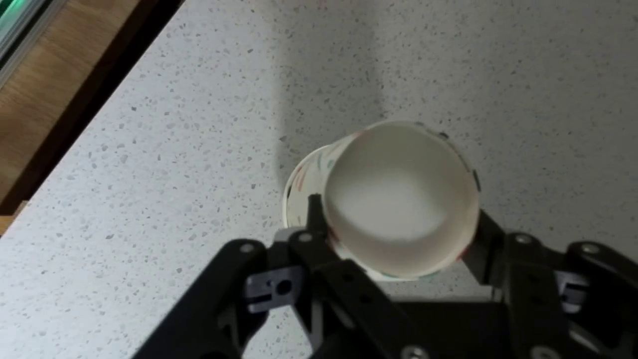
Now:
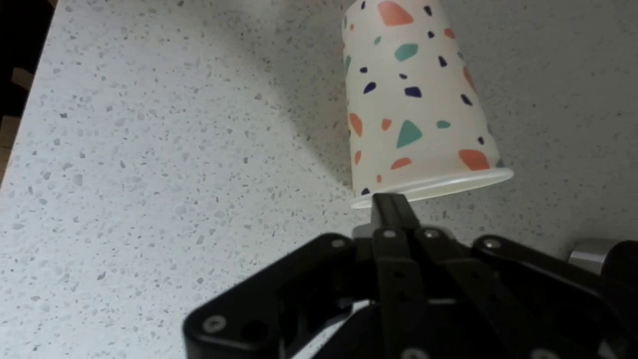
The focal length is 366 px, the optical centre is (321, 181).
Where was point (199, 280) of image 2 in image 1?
[178, 269]
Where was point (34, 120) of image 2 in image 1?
[113, 106]
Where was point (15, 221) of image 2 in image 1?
[70, 173]
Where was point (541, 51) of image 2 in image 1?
[574, 178]
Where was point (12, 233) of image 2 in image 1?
[65, 181]
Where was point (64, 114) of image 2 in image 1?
[134, 108]
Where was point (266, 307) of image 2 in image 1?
on the gripper
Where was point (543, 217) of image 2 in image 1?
hidden
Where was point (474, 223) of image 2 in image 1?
hidden
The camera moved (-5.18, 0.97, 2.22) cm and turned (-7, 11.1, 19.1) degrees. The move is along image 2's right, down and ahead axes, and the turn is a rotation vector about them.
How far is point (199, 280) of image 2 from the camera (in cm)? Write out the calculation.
Same point in image 1: (178, 269)
Lens distortion: small
Without the rotation = (178, 269) rotated by (7, -11.1, -19.1) degrees = (129, 286)
Parallax in x = 129 − 199 = -70 px
Pixels from centre = 129 − 321 = -192 px
Depth = (focal length × move right − pixels from centre × move ahead) / parallax = (366 × (-5.18) − (-192) × 2.22) / (-70) = (-1895.88 − (-426.24)) / (-70) = -1469.64 / (-70) = 21.0 cm
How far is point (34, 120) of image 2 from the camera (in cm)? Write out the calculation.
Same point in image 1: (113, 106)
Lens distortion: small
Without the rotation = (113, 106) rotated by (7, -11.1, -19.1) degrees = (-24, 143)
Parallax in x = -24 − 34 = -58 px
Pixels from centre = -24 − 321 = -345 px
Depth = (focal length × move right − pixels from centre × move ahead) / parallax = (366 × (-5.18) − (-345) × 2.22) / (-58) = (-1895.88 − (-765.9)) / (-58) = -1129.98 / (-58) = 19.5 cm
